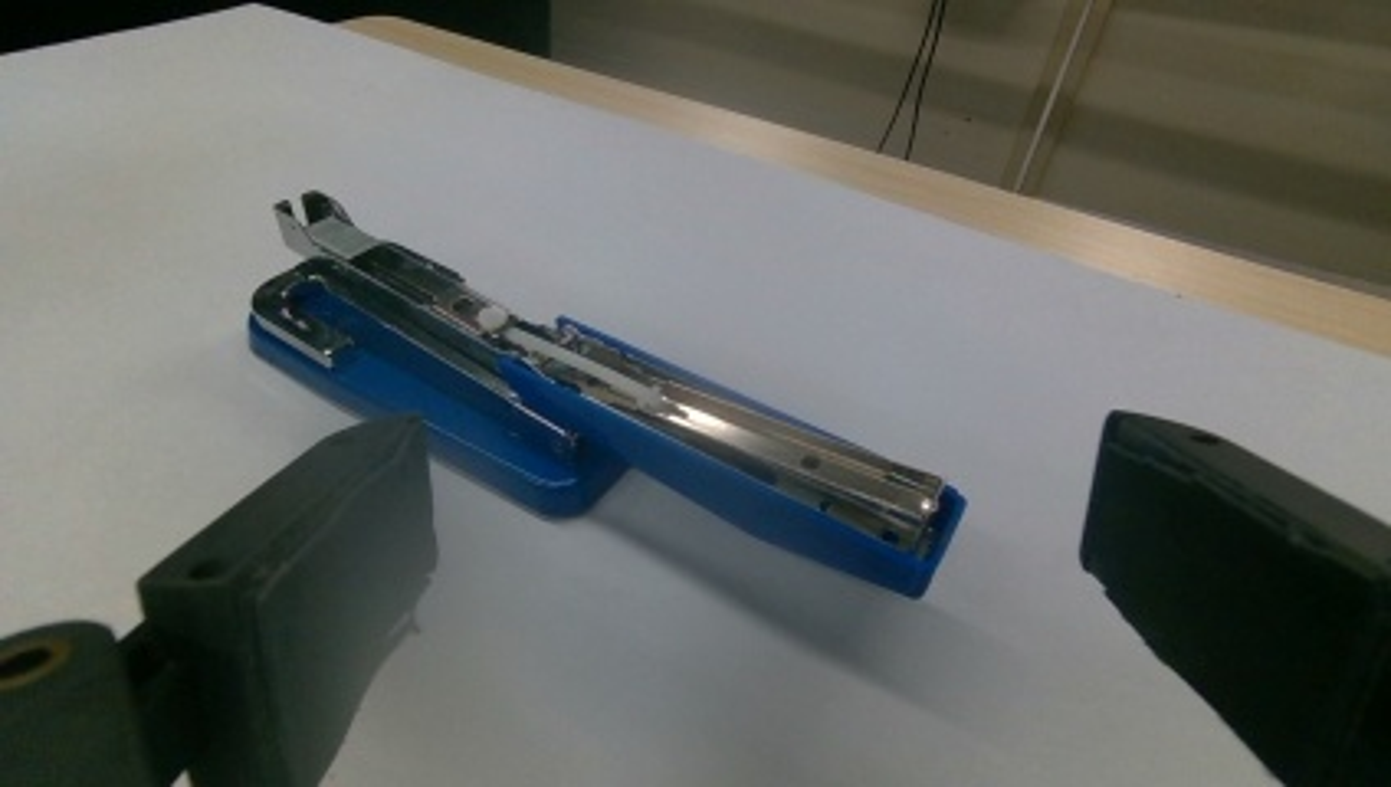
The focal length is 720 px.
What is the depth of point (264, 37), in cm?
44.3
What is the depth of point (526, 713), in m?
0.145
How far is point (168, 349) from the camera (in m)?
0.222
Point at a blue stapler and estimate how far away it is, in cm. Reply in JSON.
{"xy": [552, 408], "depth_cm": 17.9}
